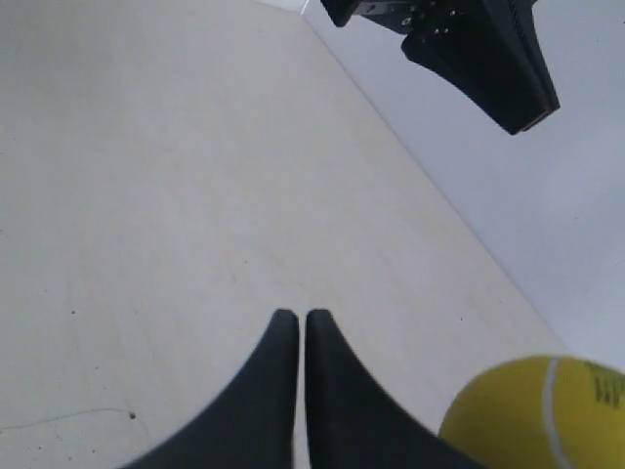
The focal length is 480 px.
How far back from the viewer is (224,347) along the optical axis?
0.373 m

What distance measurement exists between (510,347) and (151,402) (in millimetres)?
401

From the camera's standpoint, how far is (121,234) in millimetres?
404

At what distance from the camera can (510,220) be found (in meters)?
0.649

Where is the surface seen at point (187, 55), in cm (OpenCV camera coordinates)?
(-17.2, -22.3, 67.3)

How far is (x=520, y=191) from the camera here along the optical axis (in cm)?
63.4

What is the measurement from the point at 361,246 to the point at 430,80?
335 millimetres

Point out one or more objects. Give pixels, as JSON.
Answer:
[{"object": "ball", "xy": [539, 415]}]

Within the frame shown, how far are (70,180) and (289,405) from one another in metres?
0.402

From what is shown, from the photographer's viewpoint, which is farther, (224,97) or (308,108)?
(308,108)

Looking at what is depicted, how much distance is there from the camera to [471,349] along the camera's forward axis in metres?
0.512

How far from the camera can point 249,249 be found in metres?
0.461

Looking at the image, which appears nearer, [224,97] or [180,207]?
[180,207]

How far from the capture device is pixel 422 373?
453 mm

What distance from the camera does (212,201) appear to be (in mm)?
484

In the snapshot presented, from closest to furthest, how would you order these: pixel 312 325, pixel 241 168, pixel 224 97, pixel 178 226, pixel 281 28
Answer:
pixel 312 325 → pixel 178 226 → pixel 241 168 → pixel 224 97 → pixel 281 28

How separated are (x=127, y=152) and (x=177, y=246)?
0.123m

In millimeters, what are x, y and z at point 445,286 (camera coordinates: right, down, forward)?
(160, 84, 571)
